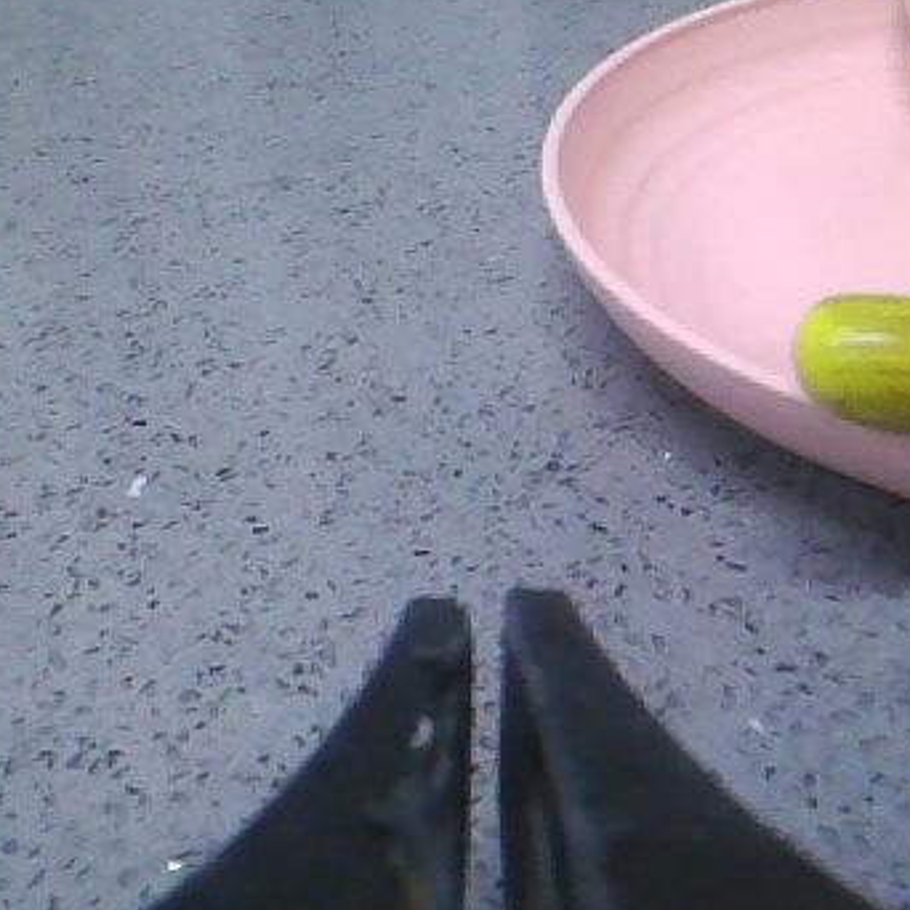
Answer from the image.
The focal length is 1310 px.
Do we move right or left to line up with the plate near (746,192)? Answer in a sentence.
For alignment with the plate near (746,192), the direction of travel is right.
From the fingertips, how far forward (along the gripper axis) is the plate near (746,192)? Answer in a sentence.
The approach depth from the fingertips to the plate near (746,192) is about 0.184 m.
